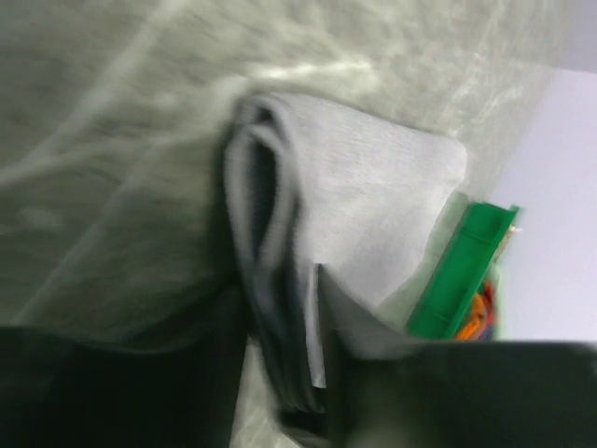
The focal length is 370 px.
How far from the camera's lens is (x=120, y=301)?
0.349 ft

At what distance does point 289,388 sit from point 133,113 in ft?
0.331

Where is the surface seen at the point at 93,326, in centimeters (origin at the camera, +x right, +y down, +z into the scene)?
(-5.8, 2.8, 10.3)

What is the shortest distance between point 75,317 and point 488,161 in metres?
0.536

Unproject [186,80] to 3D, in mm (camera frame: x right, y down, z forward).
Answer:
(-29, -37, 93)

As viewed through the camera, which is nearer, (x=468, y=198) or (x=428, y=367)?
(x=428, y=367)

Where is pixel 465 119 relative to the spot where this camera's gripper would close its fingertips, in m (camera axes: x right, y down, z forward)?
(0.154, -0.112, 0.170)

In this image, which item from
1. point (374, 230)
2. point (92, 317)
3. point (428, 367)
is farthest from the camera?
point (374, 230)

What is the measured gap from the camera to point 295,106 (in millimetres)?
125

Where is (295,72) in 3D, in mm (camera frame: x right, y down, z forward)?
(-1, -53, 124)

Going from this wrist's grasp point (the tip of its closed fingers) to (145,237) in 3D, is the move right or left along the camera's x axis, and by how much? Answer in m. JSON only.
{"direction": "left", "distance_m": 0.037}

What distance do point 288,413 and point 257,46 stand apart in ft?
0.397

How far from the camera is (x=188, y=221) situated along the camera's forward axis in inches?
4.51

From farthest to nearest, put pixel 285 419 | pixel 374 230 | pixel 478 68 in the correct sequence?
pixel 478 68, pixel 374 230, pixel 285 419

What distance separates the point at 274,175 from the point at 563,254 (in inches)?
28.96

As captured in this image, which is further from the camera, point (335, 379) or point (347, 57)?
point (347, 57)

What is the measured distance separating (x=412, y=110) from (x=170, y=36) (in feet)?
0.552

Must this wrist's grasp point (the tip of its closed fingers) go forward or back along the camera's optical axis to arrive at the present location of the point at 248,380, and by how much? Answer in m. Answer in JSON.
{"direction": "forward", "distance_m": 0.048}

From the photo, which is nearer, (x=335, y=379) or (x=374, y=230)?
(x=335, y=379)

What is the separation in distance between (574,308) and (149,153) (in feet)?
2.566

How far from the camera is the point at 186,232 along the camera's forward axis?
0.116 metres

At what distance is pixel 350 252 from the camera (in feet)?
0.646

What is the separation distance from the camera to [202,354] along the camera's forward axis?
81mm

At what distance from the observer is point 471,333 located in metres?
0.498

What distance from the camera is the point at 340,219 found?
0.173 m

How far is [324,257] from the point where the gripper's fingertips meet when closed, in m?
0.031

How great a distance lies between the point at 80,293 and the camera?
0.095 meters
